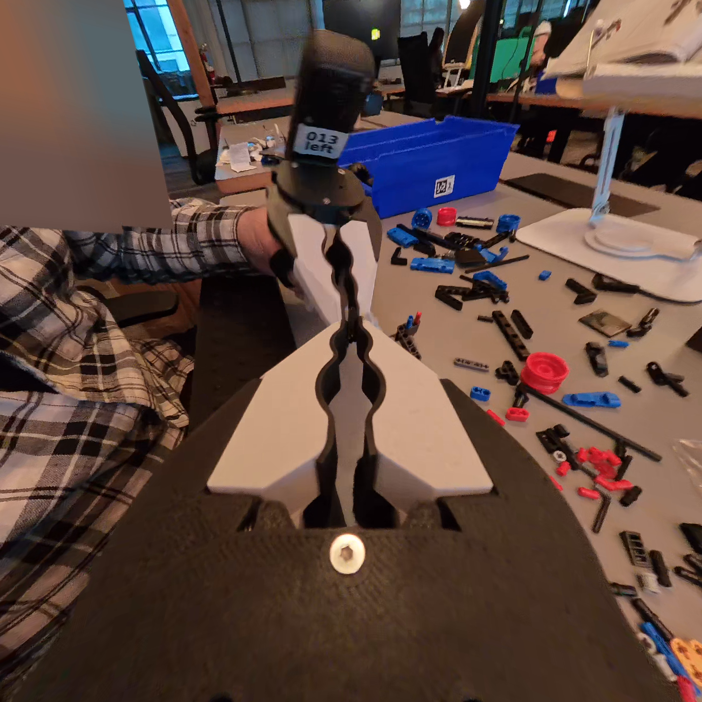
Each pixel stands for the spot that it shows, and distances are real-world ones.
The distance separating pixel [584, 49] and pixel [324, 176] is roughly sixteen inches.
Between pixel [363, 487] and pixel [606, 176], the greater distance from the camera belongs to pixel [606, 176].
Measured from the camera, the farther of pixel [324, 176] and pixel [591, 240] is pixel [591, 240].
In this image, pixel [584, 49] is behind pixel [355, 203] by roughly five inches.
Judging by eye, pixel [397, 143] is twenty-five inches from the camera.
